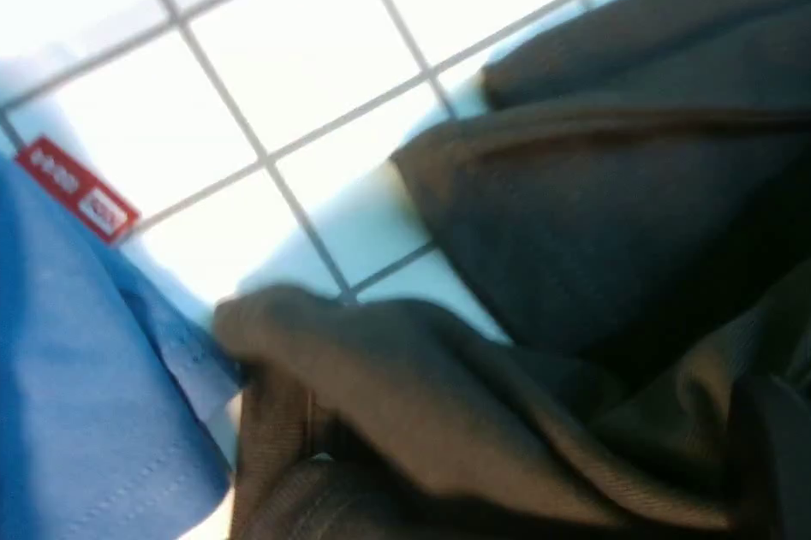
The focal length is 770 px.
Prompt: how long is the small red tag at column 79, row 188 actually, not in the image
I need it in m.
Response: 0.030 meters.

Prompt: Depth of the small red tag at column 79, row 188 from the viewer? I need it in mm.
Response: 181 millimeters.

